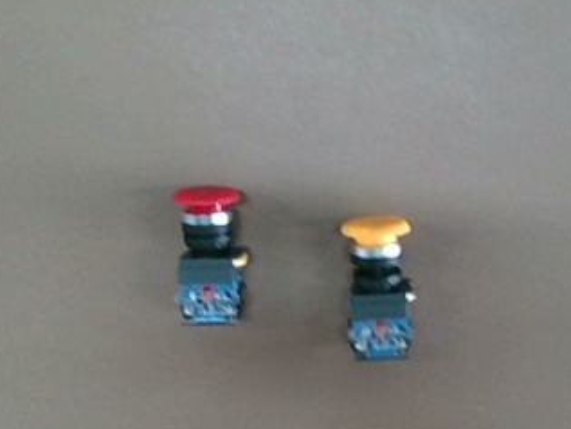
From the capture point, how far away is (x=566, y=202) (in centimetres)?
40.3

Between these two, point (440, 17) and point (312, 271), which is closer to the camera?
point (440, 17)

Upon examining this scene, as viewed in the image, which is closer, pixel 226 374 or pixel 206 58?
pixel 206 58

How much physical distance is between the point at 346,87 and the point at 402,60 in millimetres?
35

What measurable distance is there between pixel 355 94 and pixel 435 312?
139 millimetres

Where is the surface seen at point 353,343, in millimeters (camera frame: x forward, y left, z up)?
(403, -40, -75)

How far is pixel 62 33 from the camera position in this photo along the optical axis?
1.357 ft

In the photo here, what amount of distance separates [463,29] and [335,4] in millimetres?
74

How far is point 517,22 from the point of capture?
39.1 cm

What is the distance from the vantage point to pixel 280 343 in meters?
0.430

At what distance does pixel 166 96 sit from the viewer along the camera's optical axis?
0.414 m

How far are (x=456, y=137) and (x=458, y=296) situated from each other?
0.095 m

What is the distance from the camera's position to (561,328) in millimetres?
414

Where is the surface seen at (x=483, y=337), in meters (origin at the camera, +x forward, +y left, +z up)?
(0.418, -0.122, -0.076)

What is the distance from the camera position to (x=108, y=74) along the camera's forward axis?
0.415m

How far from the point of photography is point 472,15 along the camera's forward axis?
0.393 metres

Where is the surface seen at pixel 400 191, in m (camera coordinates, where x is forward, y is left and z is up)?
(0.410, -0.068, 0.013)

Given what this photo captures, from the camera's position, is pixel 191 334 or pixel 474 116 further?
pixel 191 334

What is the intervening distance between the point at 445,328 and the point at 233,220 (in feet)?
0.475

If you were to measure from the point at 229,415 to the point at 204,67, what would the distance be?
0.214 meters

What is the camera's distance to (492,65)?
39.5cm
